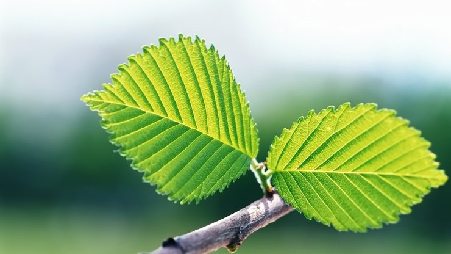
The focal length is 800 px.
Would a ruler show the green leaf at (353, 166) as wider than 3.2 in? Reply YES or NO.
NO.
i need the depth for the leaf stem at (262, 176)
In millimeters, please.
Roughly 274 mm from the viewpoint.
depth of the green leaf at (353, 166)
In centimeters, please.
26.1 cm.
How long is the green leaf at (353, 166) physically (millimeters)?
57 mm.
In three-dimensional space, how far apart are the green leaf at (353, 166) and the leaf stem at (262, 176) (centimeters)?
Looks like 3.2 cm.
